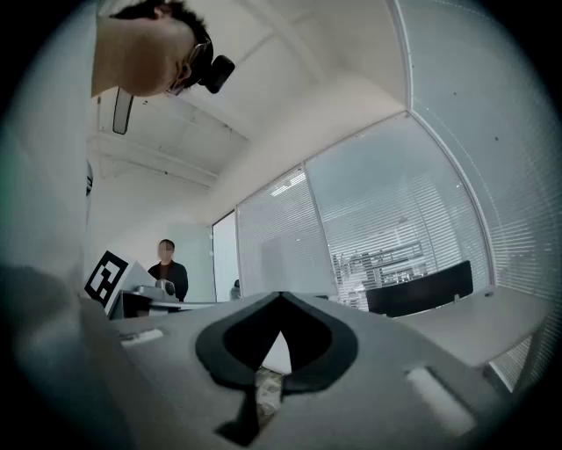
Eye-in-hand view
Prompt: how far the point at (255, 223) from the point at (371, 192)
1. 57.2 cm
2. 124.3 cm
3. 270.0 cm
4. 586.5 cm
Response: 2.

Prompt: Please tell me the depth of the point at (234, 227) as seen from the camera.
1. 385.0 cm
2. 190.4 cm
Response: 2.

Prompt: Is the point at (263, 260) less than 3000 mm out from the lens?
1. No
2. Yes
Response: 2.

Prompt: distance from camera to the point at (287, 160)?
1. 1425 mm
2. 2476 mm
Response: 1.

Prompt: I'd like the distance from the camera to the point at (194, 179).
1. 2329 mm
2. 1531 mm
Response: 1.

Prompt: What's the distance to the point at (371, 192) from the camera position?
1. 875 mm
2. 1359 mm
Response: 1.

